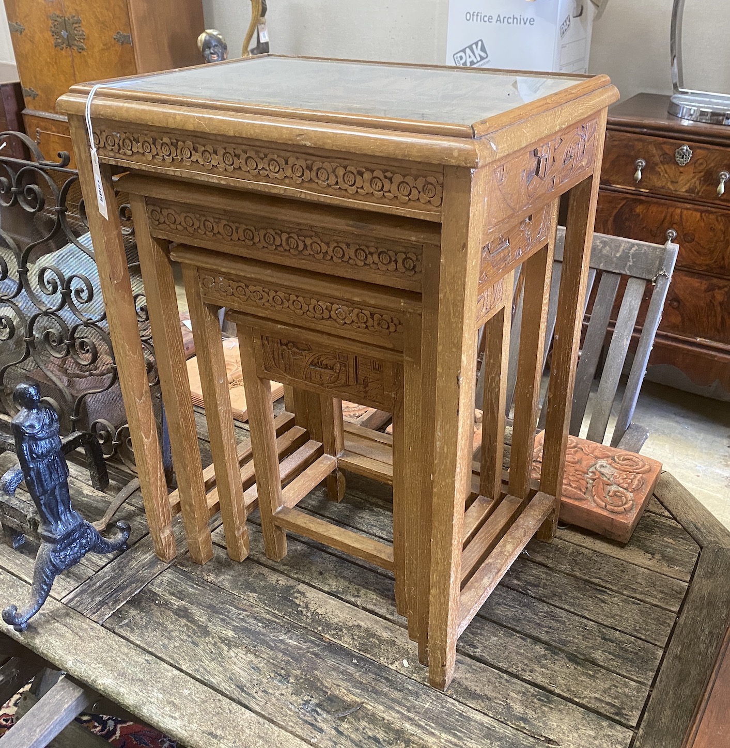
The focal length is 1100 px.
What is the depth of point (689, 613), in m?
1.487
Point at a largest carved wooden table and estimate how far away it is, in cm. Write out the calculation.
Pixel: (382, 236)
Endpoints: (203, 70), (553, 532)
Size in pixels = √((553 − 203)² + (532 − 70)²) = 580 px
Real size ≈ 67.4 cm
Depth = focal length × real size / size in pixels = 1100 × 67.4 / 580 = 127.8 cm
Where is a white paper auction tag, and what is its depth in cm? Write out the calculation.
Pixel: (95, 158)
Endpoints: (92, 88), (107, 220)
Size in pixels = √((107 − 92)² + (220 − 88)²) = 133 px
Real size ≈ 16.3 cm
Depth = focal length × real size / size in pixels = 1100 × 16.3 / 133 = 134.8 cm
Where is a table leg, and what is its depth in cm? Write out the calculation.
Pixel: (453, 414)
Endpoints: (442, 686), (461, 170)
Size in pixels = √((461 − 442)² + (686 − 170)²) = 516 px
Real size ≈ 56.9 cm
Depth = focal length × real size / size in pixels = 1100 × 56.9 / 516 = 121.3 cm
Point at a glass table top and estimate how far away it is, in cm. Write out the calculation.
Pixel: (356, 87)
Endpoints: (117, 83), (576, 83)
Size in pixels = 576 − 117 = 459 px
Real size ≈ 55.6 cm
Depth = focal length × real size / size in pixels = 1100 × 55.6 / 459 = 133.2 cm
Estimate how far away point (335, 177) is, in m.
1.160
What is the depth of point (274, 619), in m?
1.497
